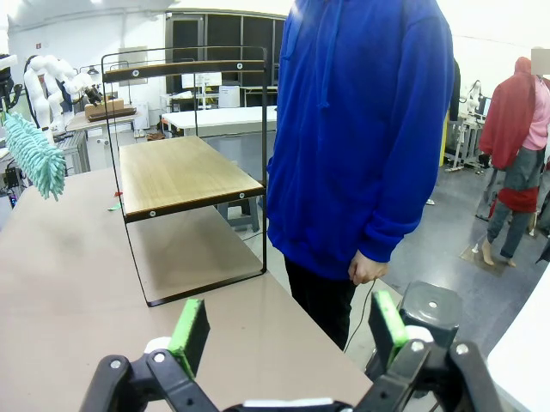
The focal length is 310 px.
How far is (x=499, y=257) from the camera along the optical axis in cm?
191.3

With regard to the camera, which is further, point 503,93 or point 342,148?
point 503,93

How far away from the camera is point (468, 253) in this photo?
2.007 meters

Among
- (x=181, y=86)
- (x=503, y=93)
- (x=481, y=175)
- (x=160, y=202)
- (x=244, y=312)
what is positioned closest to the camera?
(x=160, y=202)

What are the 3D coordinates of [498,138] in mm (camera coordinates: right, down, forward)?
(1458, -494, 1605)

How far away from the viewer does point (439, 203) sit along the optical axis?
2.798 meters

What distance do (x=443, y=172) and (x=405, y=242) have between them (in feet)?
6.918

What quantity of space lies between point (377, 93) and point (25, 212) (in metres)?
0.963

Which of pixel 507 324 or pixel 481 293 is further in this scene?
pixel 481 293

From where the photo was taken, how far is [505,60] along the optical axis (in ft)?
12.712

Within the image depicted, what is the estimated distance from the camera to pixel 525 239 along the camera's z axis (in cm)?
213.7

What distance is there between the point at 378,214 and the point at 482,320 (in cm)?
141.7

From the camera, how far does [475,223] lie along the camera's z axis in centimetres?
242.1

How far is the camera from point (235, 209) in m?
2.538

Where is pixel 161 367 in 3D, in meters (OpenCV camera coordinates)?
(-0.038, 0.051, 0.088)

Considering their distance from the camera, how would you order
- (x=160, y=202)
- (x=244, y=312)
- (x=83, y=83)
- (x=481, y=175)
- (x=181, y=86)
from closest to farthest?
(x=160, y=202) < (x=244, y=312) < (x=83, y=83) < (x=481, y=175) < (x=181, y=86)

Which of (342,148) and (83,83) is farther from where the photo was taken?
(83,83)

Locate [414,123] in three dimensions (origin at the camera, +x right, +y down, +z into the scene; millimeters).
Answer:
(227, -149, 455)

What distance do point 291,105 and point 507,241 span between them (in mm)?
2051

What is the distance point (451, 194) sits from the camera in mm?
3015

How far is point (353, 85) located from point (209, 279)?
1.362 feet

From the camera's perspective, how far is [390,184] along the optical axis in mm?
517

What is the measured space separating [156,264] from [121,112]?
2.022 meters
